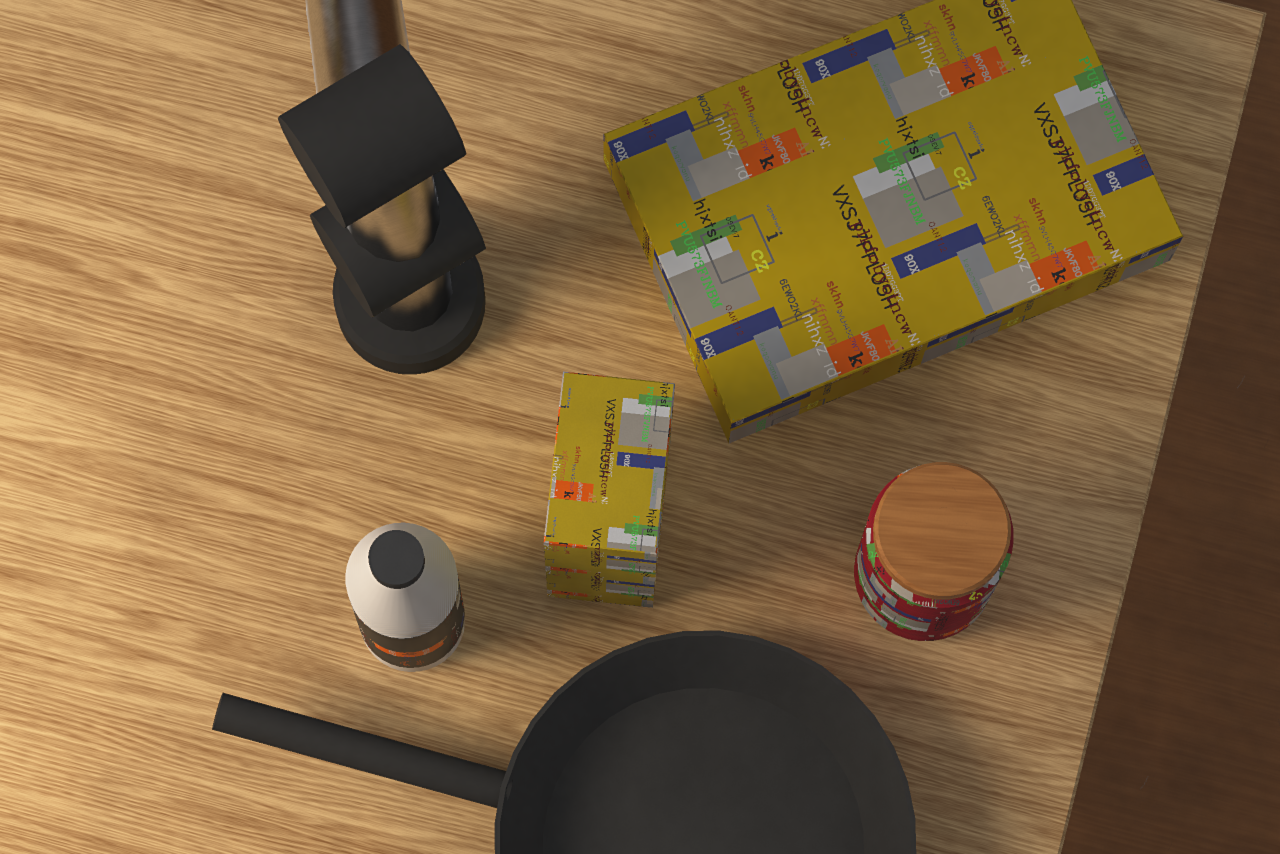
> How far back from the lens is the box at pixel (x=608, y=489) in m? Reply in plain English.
Measured from the camera, the box at pixel (x=608, y=489) is 2.16 m away.
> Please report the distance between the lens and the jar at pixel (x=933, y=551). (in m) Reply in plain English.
Measured from the camera, the jar at pixel (x=933, y=551) is 2.18 m away.
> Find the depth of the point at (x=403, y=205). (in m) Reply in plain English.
From the look of it, the point at (x=403, y=205) is 2.09 m from the camera.
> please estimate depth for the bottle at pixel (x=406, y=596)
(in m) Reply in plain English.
The bottle at pixel (x=406, y=596) has a depth from the camera of 2.15 m.
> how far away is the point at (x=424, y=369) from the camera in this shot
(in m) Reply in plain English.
The camera sees the point at (x=424, y=369) at a depth of 2.33 m.
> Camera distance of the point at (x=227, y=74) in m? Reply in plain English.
The point at (x=227, y=74) is at a depth of 2.38 m.
